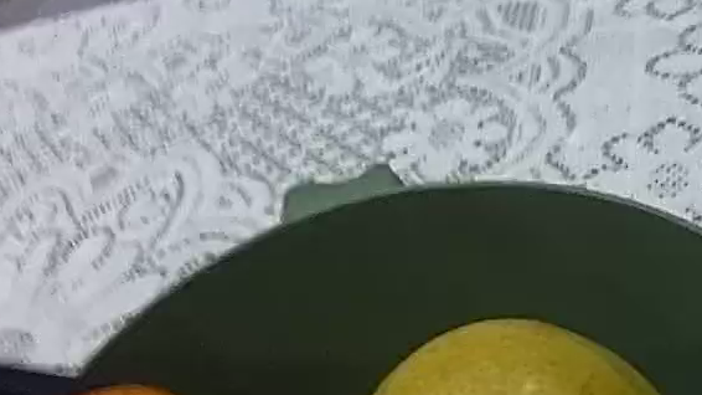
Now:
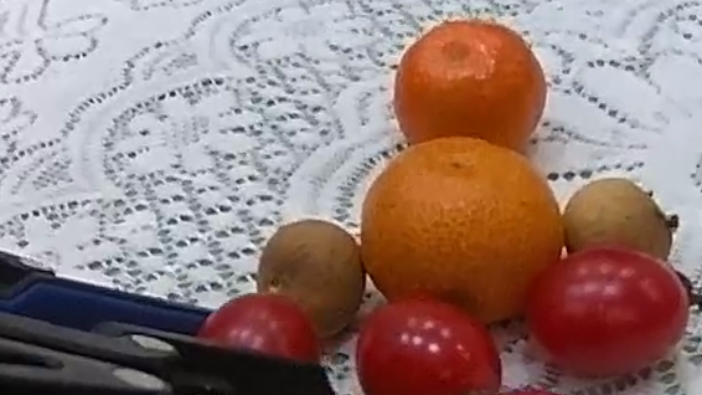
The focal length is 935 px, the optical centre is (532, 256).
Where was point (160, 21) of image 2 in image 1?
out of view
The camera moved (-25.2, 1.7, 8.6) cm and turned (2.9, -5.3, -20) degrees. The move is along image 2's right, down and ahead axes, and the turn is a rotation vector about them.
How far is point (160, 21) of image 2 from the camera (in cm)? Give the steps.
In image 1: out of view, so can't triangulate
Depth: about 36.0 cm
